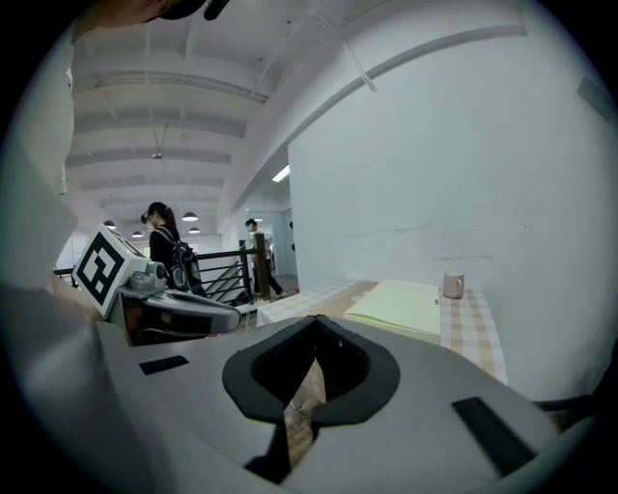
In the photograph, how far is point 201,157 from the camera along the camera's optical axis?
307.0 centimetres

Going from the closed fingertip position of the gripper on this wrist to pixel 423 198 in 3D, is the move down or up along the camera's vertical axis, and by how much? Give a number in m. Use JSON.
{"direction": "up", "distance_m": 0.265}

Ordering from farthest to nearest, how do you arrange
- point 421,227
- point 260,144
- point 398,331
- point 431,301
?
point 260,144, point 421,227, point 431,301, point 398,331

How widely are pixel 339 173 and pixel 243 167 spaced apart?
2.445m

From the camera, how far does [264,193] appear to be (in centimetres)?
480.7

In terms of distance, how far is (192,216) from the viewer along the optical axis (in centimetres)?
410.5

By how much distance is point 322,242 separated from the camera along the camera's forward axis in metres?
1.103

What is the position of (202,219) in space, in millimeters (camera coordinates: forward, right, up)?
(4713, -4211, 934)

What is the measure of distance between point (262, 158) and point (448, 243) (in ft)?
7.230

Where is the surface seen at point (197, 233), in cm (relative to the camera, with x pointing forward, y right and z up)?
(465.4, -437.4, 38.3)

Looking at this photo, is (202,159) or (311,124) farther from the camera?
(202,159)

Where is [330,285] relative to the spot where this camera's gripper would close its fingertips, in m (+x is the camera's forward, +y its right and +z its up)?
(0.745, 0.111, -0.193)

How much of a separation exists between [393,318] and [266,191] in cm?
516.7

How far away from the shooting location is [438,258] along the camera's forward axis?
0.530 metres

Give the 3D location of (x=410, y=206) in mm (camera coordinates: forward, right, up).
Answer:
(615, 468, 179)

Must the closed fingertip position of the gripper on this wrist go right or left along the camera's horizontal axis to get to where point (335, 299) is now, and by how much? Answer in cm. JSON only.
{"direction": "right", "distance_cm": 10.5}

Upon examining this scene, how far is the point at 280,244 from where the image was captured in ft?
17.426

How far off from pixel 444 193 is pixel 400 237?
29.5cm

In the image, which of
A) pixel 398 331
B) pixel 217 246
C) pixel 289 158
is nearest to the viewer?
pixel 398 331

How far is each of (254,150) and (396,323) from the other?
273.3cm

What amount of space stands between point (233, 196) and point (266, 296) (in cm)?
258.8

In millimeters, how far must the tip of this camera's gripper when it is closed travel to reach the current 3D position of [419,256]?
706

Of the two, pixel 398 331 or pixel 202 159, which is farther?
pixel 202 159

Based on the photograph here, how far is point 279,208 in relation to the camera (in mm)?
5209

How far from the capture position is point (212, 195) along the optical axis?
4.867 m

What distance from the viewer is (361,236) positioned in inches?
33.21

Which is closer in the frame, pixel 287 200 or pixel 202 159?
pixel 202 159
